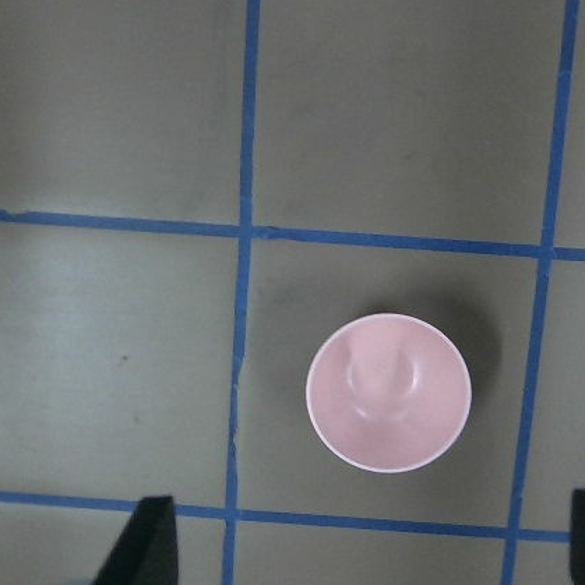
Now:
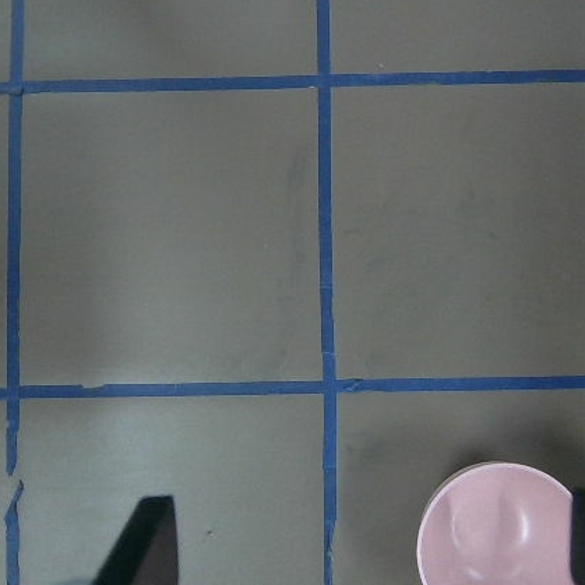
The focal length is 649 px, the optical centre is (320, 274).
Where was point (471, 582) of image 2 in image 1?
[361, 421]
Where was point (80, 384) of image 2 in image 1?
[3, 209]
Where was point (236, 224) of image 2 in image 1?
[160, 59]
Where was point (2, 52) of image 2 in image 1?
out of view
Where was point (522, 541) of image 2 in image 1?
[412, 388]
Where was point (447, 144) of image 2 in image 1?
out of view
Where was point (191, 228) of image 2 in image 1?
[115, 60]
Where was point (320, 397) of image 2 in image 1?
[235, 241]
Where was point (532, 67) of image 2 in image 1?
out of view
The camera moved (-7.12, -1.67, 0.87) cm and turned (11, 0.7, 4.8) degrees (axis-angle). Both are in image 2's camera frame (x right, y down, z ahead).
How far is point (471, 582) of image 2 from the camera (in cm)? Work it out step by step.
Same point in image 1: (361, 421)
Lens distortion: small
With the camera's turn undone = (361, 421) rotated by (-11, -0.7, -4.8) degrees = (374, 555)
Disparity in x = 374 - 471 = -97 px
Pixels from centre = 374 - 320 = 54 px
Depth = (focal length * move right - pixels from centre * move ahead) / disparity = (649 * (-7.12) - 54 * 0.87) / (-97) = (-4620.88 - 46.98) / (-97) = -4667.86 / (-97) = 48.1 cm
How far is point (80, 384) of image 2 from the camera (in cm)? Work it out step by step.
Same point in image 1: (3, 209)
Lens distortion: small
With the camera's turn undone = (3, 209) rotated by (-11, -0.7, -4.8) degrees = (-7, 361)
Disparity in x = -7 - 80 = -87 px
Pixels from centre = -7 - 320 = -327 px
Depth = (focal length * move right - pixels from centre * move ahead) / disparity = (649 * (-7.12) - (-327) * 0.87) / (-87) = (-4620.88 - (-284.49)) / (-87) = -4336.39 / (-87) = 49.8 cm
